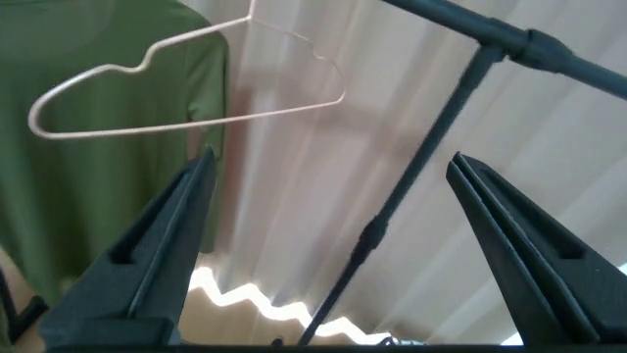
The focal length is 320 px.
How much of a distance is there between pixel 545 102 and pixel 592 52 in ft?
0.34

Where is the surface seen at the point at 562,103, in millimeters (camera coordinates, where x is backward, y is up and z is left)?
(-619, 145, -498)

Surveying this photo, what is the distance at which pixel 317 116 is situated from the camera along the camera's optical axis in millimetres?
679

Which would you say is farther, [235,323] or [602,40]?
[235,323]

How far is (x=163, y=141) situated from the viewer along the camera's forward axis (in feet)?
2.24

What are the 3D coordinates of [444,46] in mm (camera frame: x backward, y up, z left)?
(-571, 236, -242)

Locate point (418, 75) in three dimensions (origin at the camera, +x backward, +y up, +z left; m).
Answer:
(-0.608, 0.194, -0.208)

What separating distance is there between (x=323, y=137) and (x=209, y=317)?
0.71 metres

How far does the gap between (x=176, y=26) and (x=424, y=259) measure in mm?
846

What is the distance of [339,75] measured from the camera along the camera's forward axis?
24.12 inches

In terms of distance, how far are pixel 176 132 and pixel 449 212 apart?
0.69 metres

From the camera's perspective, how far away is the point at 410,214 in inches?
33.66

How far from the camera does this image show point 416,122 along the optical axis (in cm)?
67.7

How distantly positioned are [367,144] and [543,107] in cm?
35.7

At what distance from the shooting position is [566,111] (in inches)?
24.55

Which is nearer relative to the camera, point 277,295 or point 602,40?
point 602,40

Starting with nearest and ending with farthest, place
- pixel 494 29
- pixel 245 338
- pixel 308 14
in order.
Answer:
pixel 494 29, pixel 308 14, pixel 245 338

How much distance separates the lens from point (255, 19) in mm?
557

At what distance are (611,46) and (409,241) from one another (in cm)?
60.6

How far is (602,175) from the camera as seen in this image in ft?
2.13

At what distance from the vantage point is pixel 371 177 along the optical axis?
2.591 ft

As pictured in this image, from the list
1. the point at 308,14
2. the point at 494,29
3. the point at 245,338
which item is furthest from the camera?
the point at 245,338

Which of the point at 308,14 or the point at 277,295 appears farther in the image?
the point at 277,295
